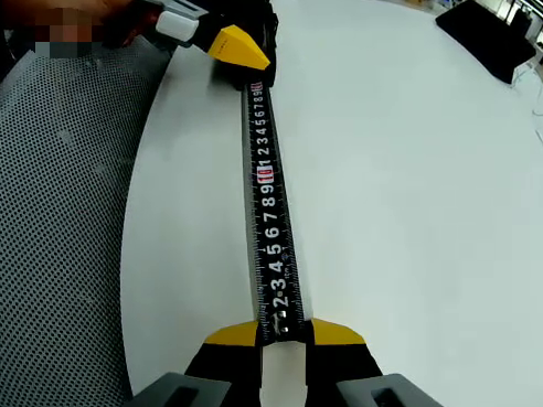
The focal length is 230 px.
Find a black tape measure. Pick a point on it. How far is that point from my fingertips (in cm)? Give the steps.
Where the fingertips would meet: at (291, 310), depth ≈ 12.5 cm
Black tape measure: at (272, 247), depth ≈ 12.6 cm
Forward = object depth - fingertip depth = 12.6 - 12.5 = 0.1 cm
Right of the fingertips ≈ -1.1 cm
Down from the fingertips ≈ -3.8 cm
Distance = √(forward² + right² + down²) = √(0.1² + (-1.1)² + (-3.8)²) = 4.0 cm
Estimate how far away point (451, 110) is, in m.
0.201
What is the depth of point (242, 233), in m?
0.151
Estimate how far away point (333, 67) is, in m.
0.221
